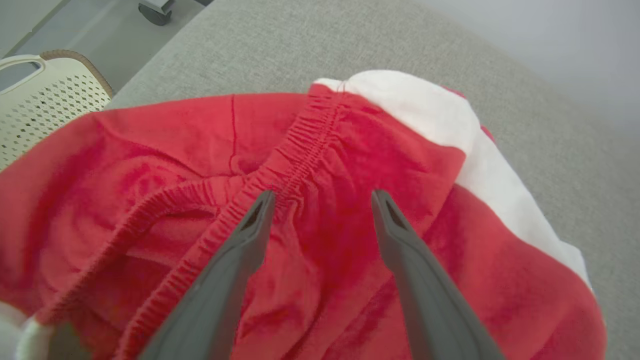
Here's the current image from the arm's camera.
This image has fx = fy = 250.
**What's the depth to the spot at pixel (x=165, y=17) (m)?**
0.595 m.

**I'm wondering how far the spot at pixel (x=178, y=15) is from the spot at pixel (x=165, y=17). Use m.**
0.033 m.

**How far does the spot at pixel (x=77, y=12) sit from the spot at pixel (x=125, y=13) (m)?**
0.107 m.

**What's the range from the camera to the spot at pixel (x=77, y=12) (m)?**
0.550 m.

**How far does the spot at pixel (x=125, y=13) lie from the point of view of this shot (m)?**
0.591 m.

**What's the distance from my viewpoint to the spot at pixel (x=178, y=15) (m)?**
0.609 m.

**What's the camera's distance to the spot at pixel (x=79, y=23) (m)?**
0.559 m.

